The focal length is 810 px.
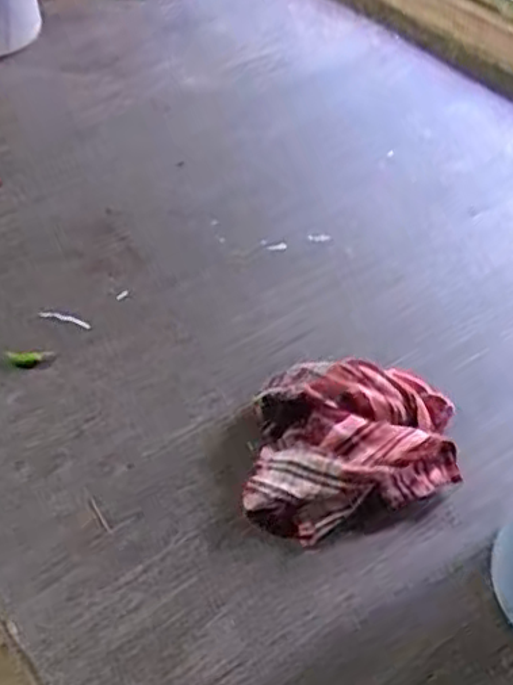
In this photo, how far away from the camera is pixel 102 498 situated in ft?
1.968

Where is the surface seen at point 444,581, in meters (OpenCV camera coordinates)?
(0.130, 0.165, 0.542)

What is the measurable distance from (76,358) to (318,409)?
22.4cm

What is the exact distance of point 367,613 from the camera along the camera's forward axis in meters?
0.524

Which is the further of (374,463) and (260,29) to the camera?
(260,29)

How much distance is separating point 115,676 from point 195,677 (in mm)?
51

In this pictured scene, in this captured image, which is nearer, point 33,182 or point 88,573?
point 88,573

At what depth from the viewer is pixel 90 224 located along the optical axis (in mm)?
817

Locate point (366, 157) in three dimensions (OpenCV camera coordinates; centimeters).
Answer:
(11.9, -19.7, 89.2)

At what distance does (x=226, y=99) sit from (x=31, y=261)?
1.060ft

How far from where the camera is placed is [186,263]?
0.786m

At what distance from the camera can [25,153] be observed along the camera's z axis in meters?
0.918

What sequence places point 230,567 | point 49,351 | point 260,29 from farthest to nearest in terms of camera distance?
point 260,29, point 49,351, point 230,567

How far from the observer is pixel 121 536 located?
56.7cm

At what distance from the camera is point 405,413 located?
60.9 centimetres

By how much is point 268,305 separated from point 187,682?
353 millimetres

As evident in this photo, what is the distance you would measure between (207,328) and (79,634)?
294 millimetres

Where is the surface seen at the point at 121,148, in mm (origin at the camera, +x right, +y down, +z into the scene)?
(-146, -209, 912)

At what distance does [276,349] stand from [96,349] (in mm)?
155

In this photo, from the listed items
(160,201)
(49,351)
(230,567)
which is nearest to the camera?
(230,567)

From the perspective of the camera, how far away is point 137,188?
851 millimetres

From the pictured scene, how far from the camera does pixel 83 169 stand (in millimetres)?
900

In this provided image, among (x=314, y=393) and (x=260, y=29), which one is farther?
(x=260, y=29)
